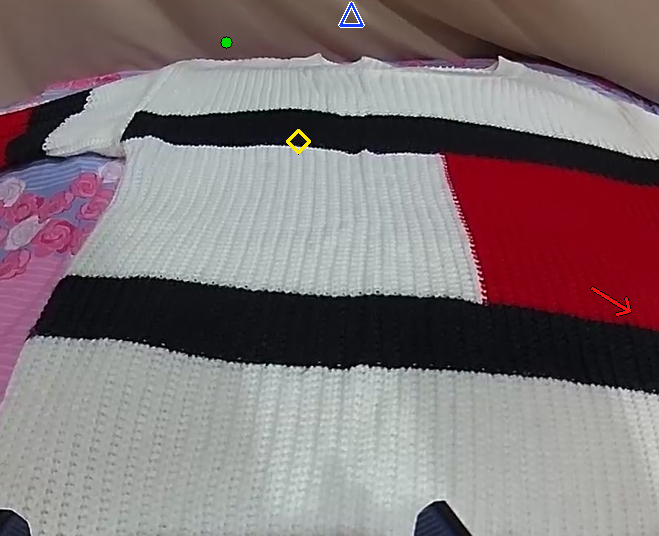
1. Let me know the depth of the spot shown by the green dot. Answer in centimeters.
It's roughly 54.8 cm from the lens.
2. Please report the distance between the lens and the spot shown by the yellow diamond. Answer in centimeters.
Looks like 37.5 cm.
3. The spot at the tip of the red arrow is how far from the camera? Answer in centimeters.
Close to 25.8 cm.
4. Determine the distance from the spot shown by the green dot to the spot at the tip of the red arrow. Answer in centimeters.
They're about 49.5 cm apart.
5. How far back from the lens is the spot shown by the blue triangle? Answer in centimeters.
Maybe 52.1 cm.
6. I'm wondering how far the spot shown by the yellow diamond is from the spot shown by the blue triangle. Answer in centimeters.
~24.7 cm
